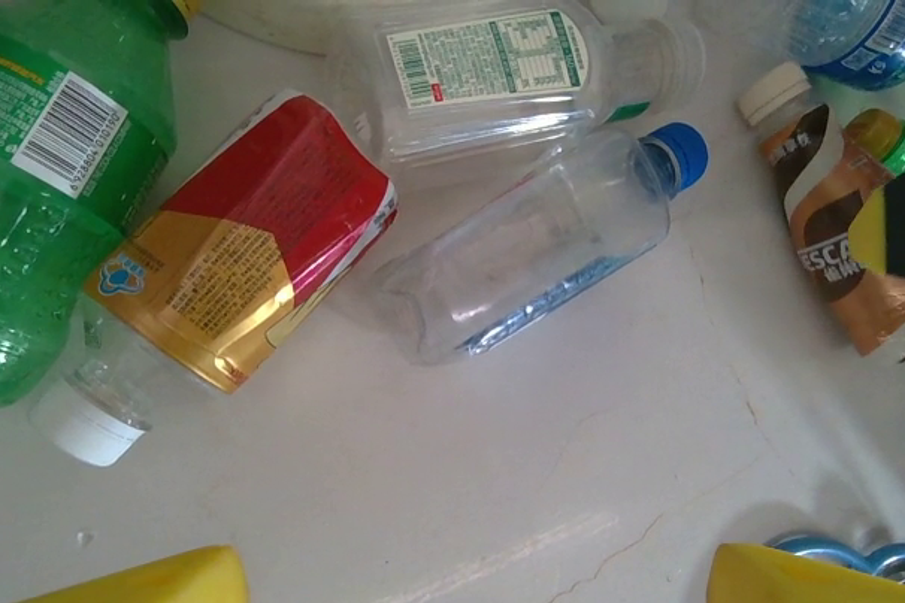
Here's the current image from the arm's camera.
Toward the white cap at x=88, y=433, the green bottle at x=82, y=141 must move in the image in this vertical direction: down.
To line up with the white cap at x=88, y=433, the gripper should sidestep left.
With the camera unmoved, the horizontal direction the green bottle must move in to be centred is right.
